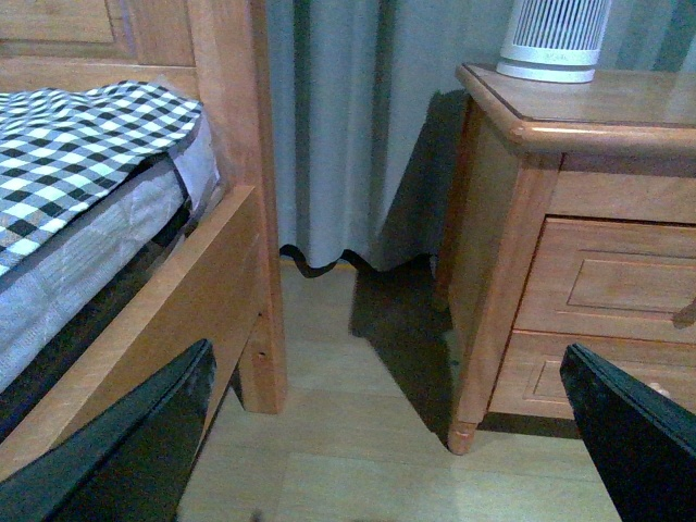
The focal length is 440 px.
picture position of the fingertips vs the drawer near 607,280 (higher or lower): lower
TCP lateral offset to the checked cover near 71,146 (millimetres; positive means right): -188
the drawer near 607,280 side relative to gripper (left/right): right
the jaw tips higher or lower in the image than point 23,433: higher
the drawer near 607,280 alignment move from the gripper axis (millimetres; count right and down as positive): 263, 167
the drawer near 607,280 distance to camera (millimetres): 450
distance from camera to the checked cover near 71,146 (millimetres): 280
